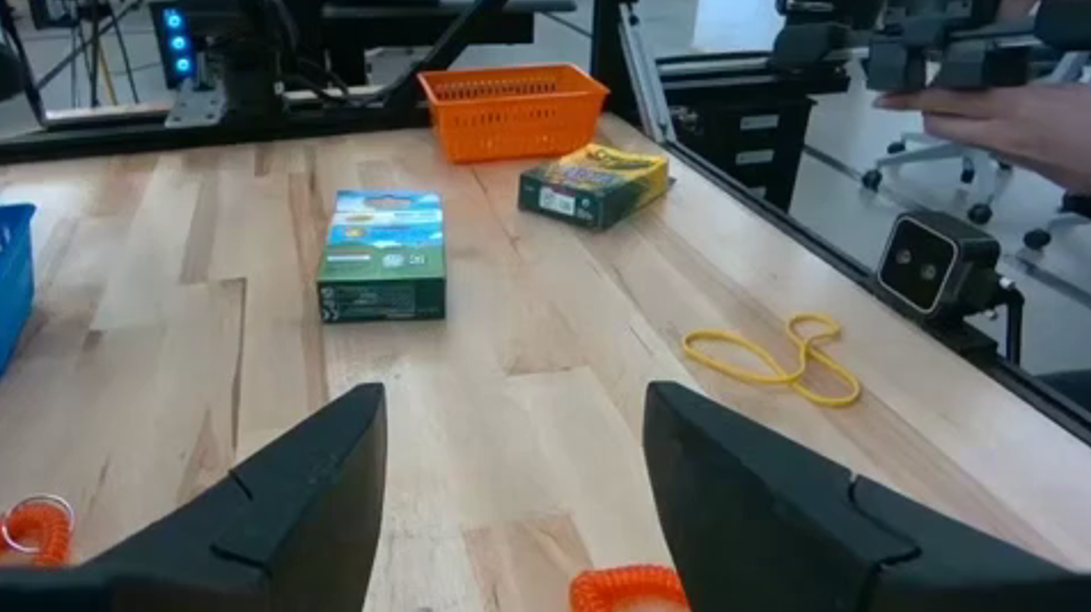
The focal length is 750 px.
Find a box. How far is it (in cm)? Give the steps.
Location: (381, 253)
Edges: (322, 256), (445, 256)
Span in the image = 445 − 322 = 123 px
Actual span ≈ 7.3 cm
Depth = focal length × actual span ÷ span in the image = 750 × 7.3 ÷ 123 = 44.5 cm
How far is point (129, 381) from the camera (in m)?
0.379
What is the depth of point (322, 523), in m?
0.070
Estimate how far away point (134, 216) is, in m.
0.567
